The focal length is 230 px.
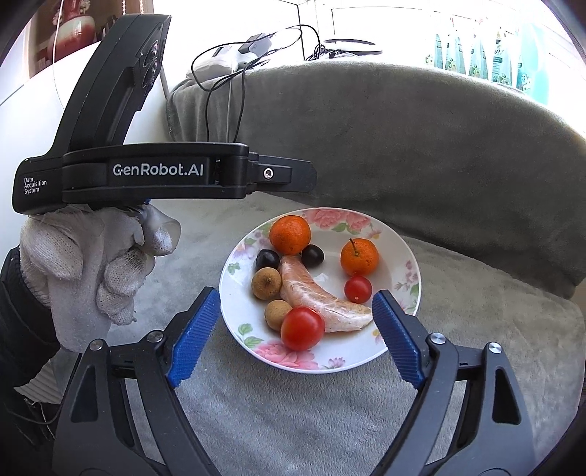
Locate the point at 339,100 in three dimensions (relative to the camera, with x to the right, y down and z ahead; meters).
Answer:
(0.050, -0.147, 0.219)

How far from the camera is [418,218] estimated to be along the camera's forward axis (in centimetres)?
25.0

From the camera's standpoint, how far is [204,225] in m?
0.31

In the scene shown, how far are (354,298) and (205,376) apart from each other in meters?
0.15

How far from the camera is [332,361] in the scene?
0.14 metres

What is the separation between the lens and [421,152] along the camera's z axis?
7.99 inches

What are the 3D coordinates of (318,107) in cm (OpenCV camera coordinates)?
(2.8, -14.8, 23.9)

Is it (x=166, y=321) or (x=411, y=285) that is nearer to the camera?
(x=411, y=285)

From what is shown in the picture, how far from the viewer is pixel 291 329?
0.476 feet

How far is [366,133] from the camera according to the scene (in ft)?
0.75

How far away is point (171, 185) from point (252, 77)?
0.903 ft

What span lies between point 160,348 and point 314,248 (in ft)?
0.59

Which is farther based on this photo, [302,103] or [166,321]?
[302,103]

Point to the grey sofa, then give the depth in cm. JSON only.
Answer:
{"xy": [366, 403], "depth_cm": 12.6}

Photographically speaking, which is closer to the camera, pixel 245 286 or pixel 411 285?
pixel 411 285

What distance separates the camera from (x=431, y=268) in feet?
0.69

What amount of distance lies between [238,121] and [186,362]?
330 millimetres

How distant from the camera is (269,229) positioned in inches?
9.79
